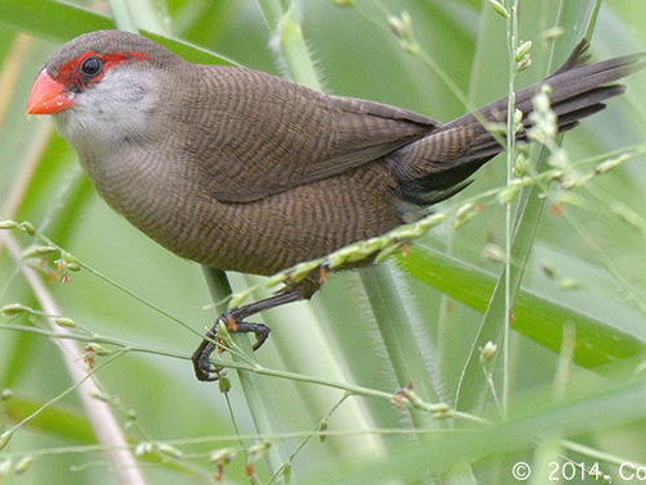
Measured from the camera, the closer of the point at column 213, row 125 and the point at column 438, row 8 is the point at column 213, row 125.
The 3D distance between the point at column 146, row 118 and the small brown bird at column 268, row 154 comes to 2.1cm.
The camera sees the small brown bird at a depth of 25.3cm.
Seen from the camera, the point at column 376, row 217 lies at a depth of 26.0cm.
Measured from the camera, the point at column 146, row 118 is 25.3cm away.
